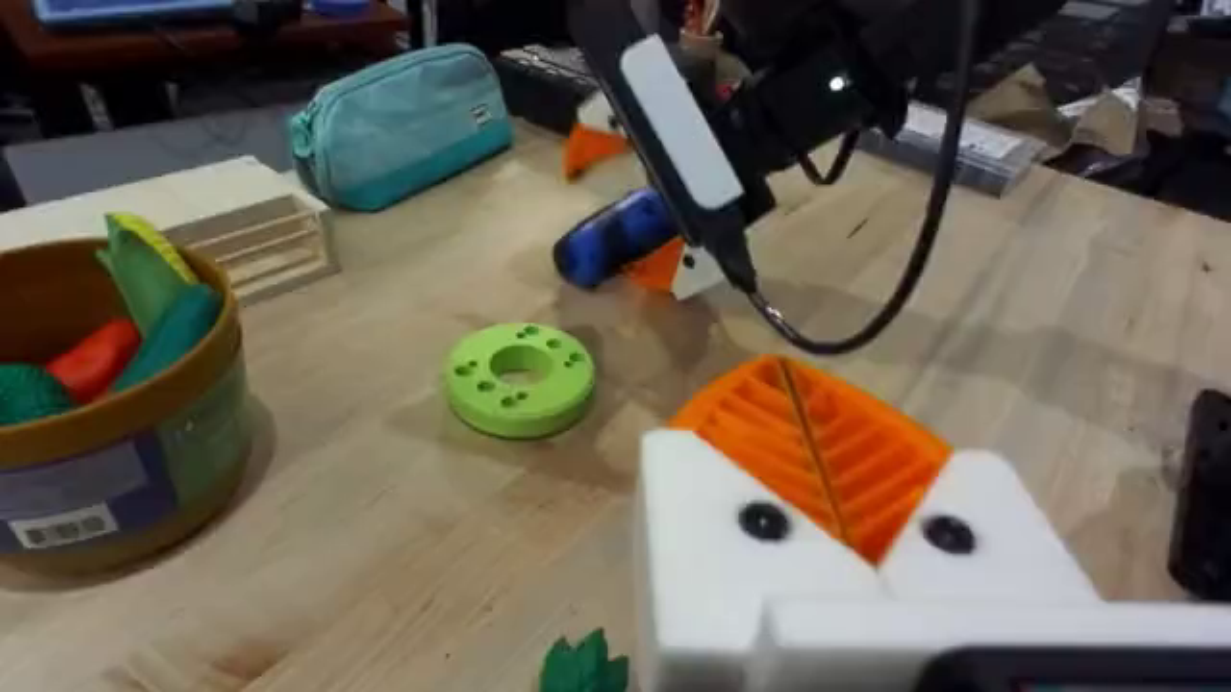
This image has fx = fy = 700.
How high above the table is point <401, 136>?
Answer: 0.048m.
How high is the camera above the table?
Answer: 0.285m.
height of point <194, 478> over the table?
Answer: 0.040m.
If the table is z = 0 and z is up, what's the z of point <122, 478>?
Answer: 0.060m.
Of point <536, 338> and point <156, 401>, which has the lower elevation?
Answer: Point <536, 338>.
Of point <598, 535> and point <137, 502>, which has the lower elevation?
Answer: Point <598, 535>.
